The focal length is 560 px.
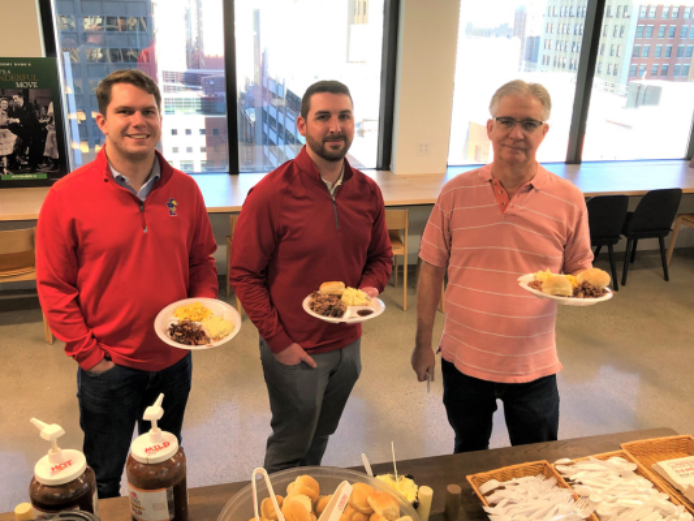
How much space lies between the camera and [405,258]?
432cm

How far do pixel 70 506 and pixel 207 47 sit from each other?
4.40 metres

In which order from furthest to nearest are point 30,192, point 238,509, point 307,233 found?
point 30,192, point 307,233, point 238,509

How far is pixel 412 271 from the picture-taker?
5.14m

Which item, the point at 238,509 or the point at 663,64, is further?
the point at 663,64

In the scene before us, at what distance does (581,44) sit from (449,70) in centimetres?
160

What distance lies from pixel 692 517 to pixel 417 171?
13.7 feet

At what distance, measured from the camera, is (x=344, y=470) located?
1.20 m

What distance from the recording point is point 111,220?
66.1 inches

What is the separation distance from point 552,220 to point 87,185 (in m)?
1.46

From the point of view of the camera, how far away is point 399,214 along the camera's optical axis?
13.8ft

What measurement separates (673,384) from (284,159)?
11.7 feet

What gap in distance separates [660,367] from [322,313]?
9.48ft

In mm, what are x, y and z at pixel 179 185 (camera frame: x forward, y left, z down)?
(1840, 559, -249)

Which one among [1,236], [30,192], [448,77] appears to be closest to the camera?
[1,236]

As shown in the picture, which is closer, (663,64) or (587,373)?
(587,373)

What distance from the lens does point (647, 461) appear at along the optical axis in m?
1.48

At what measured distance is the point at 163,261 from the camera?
1762 millimetres

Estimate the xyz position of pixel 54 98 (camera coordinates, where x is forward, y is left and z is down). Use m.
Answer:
(4.13, 2.20, -1.22)

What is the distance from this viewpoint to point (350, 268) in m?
1.99

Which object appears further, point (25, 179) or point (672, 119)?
point (672, 119)

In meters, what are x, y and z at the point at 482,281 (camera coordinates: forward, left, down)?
(1.84, -0.44, 0.07)

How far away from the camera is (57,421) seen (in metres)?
2.91
